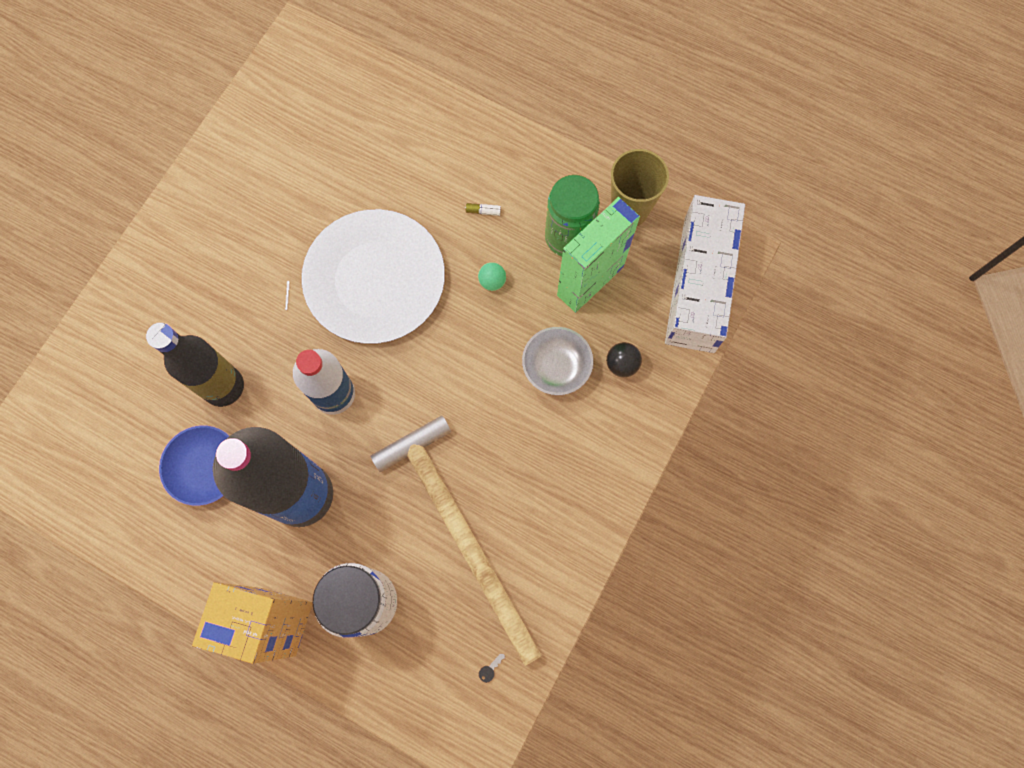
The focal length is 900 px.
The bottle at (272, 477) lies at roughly 96 centimeters from the camera.
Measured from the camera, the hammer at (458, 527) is 118 centimeters away.
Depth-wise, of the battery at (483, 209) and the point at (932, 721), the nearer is the battery at (483, 209).
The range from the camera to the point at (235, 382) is 121 centimeters.
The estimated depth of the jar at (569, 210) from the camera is 118 centimeters.
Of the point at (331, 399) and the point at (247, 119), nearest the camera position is the point at (331, 399).
